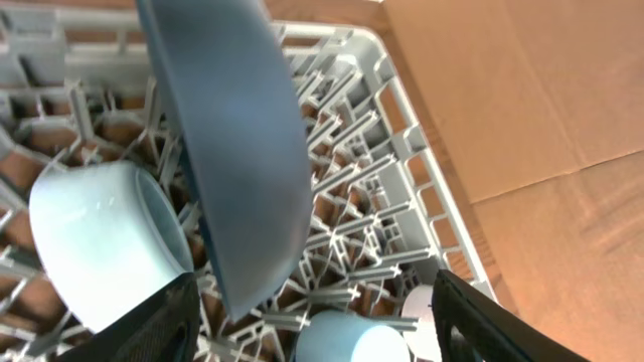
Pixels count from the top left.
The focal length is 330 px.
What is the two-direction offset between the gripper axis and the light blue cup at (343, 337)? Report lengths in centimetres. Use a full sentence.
In the gripper's own frame, pointing the fingers straight at the light blue cup at (343, 337) calls for a shift of 2.0 cm right and 16.3 cm down.

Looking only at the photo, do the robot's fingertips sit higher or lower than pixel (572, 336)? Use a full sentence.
The robot's fingertips are higher in the photo.

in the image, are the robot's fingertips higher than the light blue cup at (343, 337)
Yes.

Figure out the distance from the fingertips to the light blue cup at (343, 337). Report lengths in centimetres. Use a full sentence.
From the end effector fingertips to the light blue cup at (343, 337) it is 20.4 cm.

